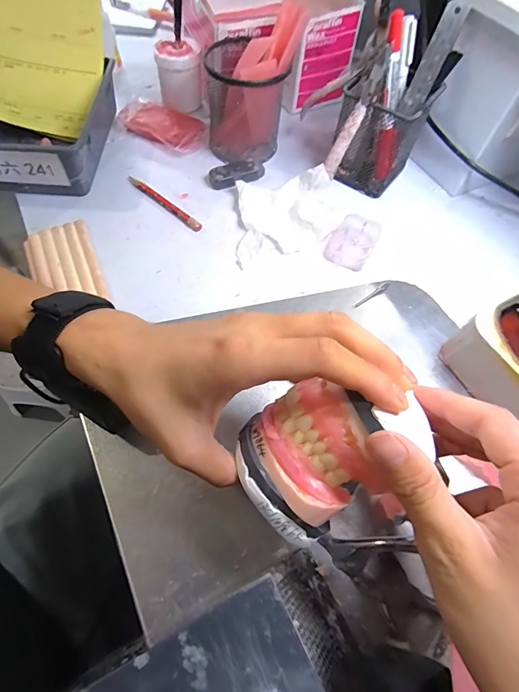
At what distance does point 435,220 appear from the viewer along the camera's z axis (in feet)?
1.447

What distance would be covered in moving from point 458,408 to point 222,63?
43.3 cm

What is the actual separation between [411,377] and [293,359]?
67 millimetres

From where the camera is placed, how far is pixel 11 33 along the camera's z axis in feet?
1.309

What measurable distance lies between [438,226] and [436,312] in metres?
0.123

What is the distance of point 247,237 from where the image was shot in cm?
38.9

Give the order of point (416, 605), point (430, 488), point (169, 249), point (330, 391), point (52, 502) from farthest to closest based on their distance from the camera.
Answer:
point (52, 502) → point (169, 249) → point (416, 605) → point (330, 391) → point (430, 488)

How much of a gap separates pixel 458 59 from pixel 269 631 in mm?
474

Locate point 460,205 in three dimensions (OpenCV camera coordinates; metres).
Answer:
(0.224, -0.160, 0.452)

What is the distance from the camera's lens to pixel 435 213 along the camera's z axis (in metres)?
0.444

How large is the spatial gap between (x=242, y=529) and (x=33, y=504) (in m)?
0.306

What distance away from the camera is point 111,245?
0.380 meters

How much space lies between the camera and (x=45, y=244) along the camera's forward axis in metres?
0.376

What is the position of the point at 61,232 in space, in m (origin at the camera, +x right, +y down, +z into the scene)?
(-0.200, -0.114, 0.377)

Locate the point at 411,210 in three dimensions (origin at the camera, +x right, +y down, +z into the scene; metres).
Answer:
(0.166, -0.151, 0.440)

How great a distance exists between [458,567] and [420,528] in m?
0.017

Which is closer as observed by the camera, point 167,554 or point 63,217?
point 167,554

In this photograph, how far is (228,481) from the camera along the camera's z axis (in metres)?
0.215

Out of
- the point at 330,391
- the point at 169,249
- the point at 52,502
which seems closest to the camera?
the point at 330,391

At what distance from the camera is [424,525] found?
0.554ft

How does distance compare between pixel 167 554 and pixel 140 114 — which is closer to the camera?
pixel 167 554

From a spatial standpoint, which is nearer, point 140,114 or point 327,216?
point 327,216

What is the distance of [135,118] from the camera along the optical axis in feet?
1.494
